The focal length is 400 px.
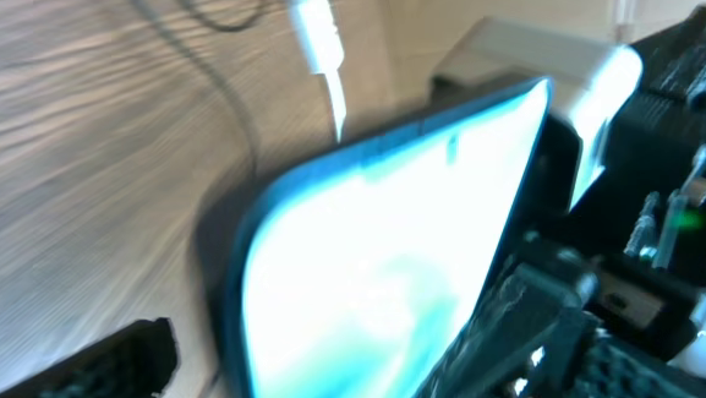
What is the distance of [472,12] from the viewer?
78.7 cm

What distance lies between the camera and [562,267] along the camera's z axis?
0.390 ft

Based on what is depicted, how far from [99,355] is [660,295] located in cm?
14.2

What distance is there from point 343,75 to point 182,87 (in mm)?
357

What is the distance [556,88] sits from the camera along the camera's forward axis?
8.8 centimetres

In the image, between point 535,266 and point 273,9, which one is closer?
point 535,266

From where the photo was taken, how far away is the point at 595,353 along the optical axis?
0.255 feet

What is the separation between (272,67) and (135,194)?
0.248 metres

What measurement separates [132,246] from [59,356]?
0.092 metres

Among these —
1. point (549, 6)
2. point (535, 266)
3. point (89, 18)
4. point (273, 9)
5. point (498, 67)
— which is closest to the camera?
point (498, 67)

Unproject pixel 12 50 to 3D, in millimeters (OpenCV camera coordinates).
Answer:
(-217, -95, 249)

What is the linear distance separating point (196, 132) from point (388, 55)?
23.76 inches

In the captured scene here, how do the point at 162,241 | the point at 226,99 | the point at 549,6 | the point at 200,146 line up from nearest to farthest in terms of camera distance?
the point at 162,241
the point at 200,146
the point at 226,99
the point at 549,6

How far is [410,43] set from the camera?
0.861 m

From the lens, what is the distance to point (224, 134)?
42.4cm

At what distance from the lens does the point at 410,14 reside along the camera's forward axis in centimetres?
82.7

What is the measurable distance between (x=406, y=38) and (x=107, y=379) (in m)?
0.886

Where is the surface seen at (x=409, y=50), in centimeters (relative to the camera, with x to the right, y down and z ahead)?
(12.3, -32.4, 87.1)

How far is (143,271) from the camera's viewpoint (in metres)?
0.336

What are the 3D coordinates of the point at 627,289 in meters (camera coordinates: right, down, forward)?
(0.081, 0.027, 0.118)

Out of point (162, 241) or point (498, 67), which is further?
point (162, 241)

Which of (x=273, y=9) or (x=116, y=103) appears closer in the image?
(x=116, y=103)

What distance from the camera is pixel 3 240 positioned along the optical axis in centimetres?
24.5
